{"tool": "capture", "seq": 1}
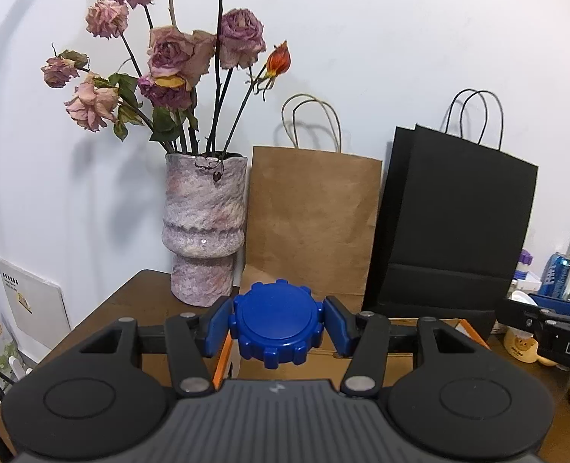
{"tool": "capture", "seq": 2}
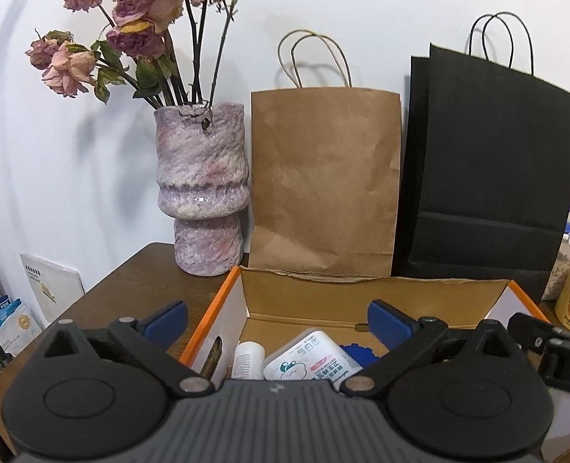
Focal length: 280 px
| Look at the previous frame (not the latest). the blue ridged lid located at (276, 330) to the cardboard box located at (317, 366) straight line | 25.4 centimetres. |
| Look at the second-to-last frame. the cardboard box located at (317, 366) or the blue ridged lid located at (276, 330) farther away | The cardboard box. |
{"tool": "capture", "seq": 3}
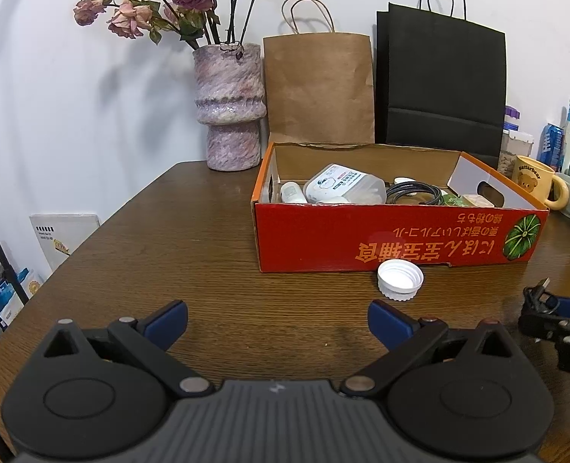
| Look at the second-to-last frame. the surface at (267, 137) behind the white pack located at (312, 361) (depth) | 17.8 centimetres. |
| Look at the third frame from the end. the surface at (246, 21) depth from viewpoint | 24.7 centimetres. |
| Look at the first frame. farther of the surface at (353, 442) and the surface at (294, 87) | The surface at (294, 87). |
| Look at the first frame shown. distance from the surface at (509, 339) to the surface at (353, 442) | 54.3 centimetres. |
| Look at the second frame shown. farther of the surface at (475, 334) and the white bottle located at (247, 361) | The white bottle located at (247, 361). |
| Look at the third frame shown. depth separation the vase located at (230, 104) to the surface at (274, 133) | 9.1 centimetres. |
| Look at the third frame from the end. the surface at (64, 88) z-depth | 45.4 centimetres. |
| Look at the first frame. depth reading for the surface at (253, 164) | 44.1 centimetres. |
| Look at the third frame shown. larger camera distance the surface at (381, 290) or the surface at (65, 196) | The surface at (65, 196). |
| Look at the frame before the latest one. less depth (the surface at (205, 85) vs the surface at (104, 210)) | The surface at (205, 85). |
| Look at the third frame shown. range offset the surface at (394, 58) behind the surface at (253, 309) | 17.0 centimetres. |
